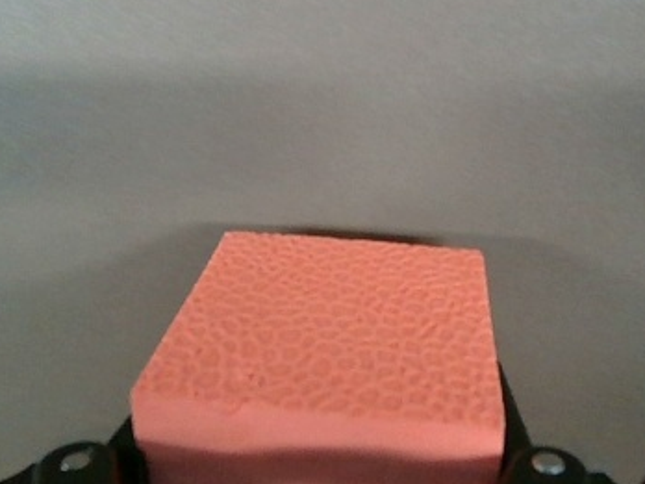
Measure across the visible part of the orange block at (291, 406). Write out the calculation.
Physical size ≈ 6.0 cm
Endpoints: (132, 406), (501, 406)
Size in pixels = 501 − 132 = 369 px
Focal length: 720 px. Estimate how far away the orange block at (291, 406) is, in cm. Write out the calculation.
Depth = focal length × physical size ÷ size in pixels = 720 × 6.0 ÷ 369 = 11.7 cm
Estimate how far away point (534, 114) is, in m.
0.181
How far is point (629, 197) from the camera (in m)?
0.184
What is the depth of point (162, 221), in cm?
18.7
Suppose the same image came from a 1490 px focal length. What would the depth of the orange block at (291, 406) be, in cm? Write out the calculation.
Depth = focal length × physical size ÷ size in pixels = 1490 × 6.0 ÷ 369 = 24.2 cm
